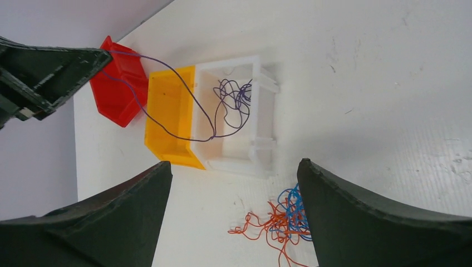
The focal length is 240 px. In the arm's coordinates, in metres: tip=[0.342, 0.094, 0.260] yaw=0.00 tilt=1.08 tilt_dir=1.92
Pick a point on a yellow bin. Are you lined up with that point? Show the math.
Yellow bin: pixel (169, 98)
Going straight down, the gripper lands at: (327, 160)
Error right in the image ≈ -0.306 m
Error up in the image ≈ 0.131 m
Image right, in the arm's axes = (cos(yaw), sin(yaw)) = (cos(0.00), sin(0.00)) = (1.000, 0.000)
Image up, in the arm's axes = (-sin(yaw), cos(yaw)) = (0.000, 1.000)
Move = error right * image right + error up * image up = -0.306 * (1.000, 0.000) + 0.131 * (0.000, 1.000) = (-0.306, 0.131) m
New position = tip + move = (0.342, 0.094) + (-0.306, 0.131) = (0.036, 0.225) m
Length of the move = sqrt((-0.306)^2 + 0.131^2) = 0.333 m
Lined up (within 0.02 m)? 0.333 >= 0.02, so no
